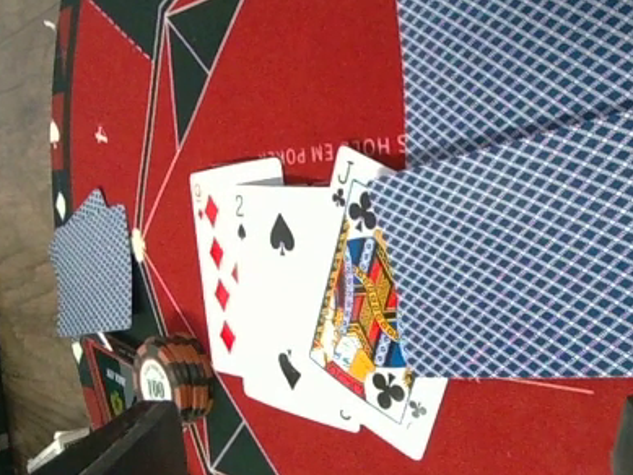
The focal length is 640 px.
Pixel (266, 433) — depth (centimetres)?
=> 26.3 centimetres.
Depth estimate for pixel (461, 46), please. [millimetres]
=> 170 millimetres.
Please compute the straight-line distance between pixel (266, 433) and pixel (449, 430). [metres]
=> 0.096 metres.
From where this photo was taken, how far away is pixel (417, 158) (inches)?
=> 7.3 inches.
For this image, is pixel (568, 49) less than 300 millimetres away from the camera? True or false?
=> True.
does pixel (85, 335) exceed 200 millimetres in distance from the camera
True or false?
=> True.
